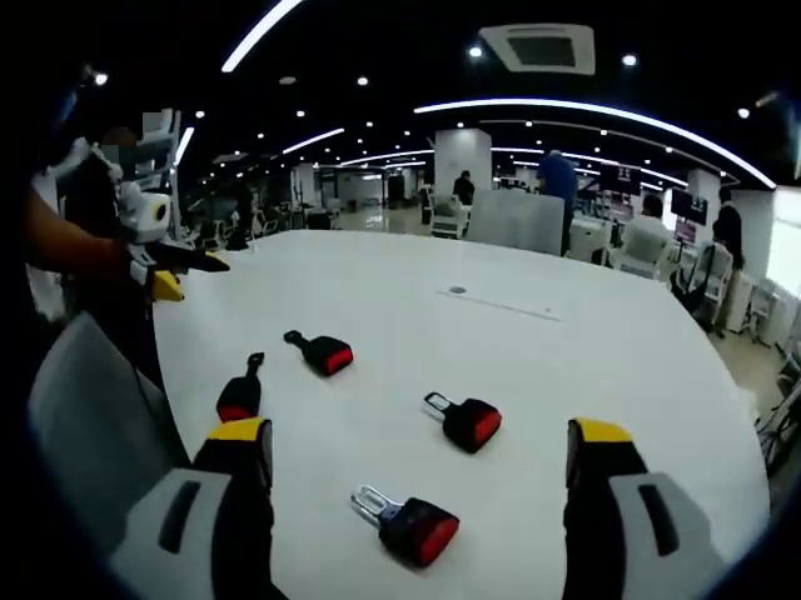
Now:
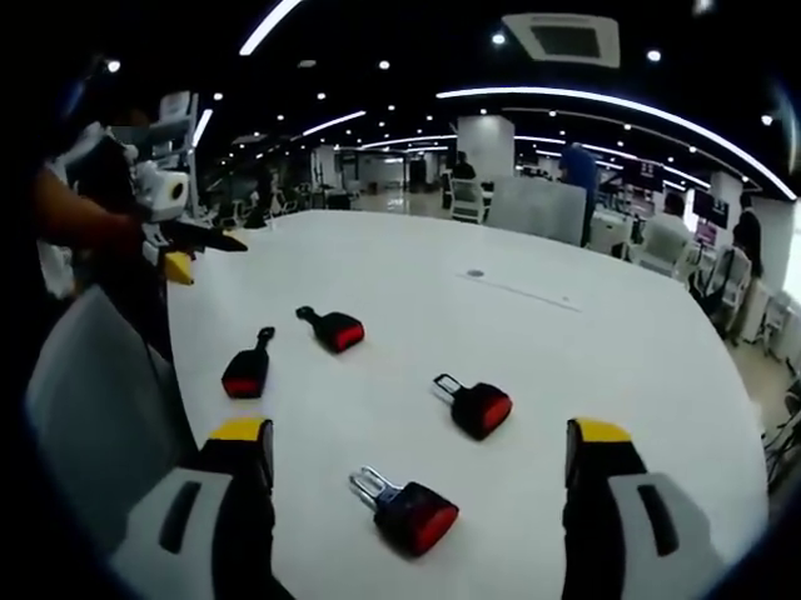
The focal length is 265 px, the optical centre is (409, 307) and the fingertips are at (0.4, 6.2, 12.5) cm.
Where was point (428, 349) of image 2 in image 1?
[415, 368]
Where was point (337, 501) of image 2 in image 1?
[340, 520]
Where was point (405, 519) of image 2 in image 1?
[408, 534]
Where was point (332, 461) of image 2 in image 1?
[331, 481]
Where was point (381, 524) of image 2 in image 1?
[385, 540]
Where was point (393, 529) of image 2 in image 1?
[397, 544]
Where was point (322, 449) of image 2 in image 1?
[320, 471]
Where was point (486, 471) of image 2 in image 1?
[480, 483]
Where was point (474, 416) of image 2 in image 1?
[466, 431]
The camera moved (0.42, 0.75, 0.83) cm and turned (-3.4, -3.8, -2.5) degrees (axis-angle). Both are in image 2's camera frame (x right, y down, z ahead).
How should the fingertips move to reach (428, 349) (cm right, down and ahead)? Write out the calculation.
Match in image 1: (415, 368)
Lens distortion: small
Corrected for the turn = (415, 368) rotated by (3.4, 3.8, 2.5) degrees = (430, 352)
Parallax in y = 352 − 349 = 3 px, too small to triangulate
Estimated depth ≈ 35.7 cm
Right of the camera = (x − centre x) × depth ÷ focal length = (428 − 409) × 35.7 ÷ 265 = 2.6 cm
Down from the camera = (y − centre y) × depth ÷ focal length = (349 − 307) × 35.7 ÷ 265 = 5.7 cm
Offset = (right, down, depth) − fingertips = (2.6, 5.7, 35.7) − (0.4, 6.2, 12.5) = (2.2, -0.5, 23.2) cm
Between the fingers? no
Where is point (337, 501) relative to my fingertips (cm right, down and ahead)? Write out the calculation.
Match in image 1: (340, 520)
Lens distortion: too large to triangulate
Estimated depth ≈ 16.8 cm
Right of the camera ≈ -5.9 cm
Down from the camera ≈ 16.0 cm
Offset = (right, down, depth) − fingertips = (-5.9, 16.0, 16.8) − (0.4, 6.2, 12.5) = (-6.3, 9.8, 4.3) cm
Between the fingers? no
